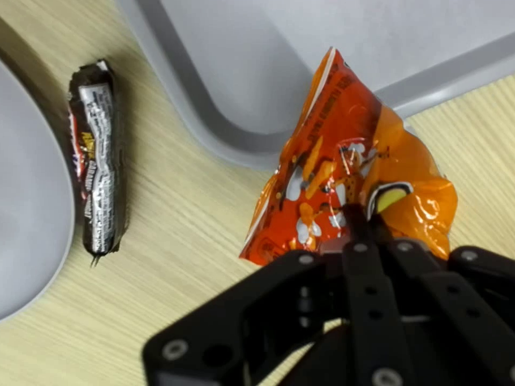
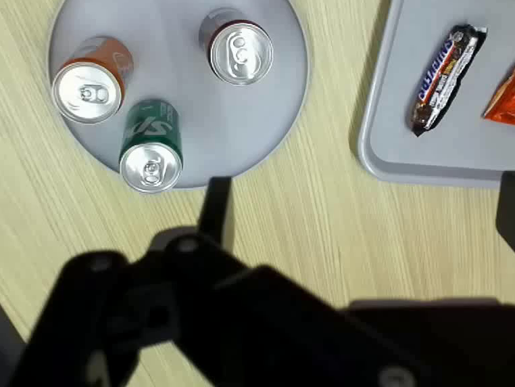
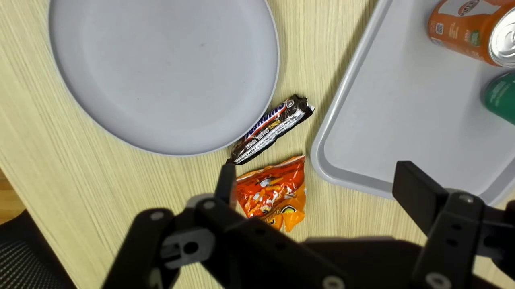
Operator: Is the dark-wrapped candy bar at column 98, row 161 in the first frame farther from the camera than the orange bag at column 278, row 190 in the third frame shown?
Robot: No
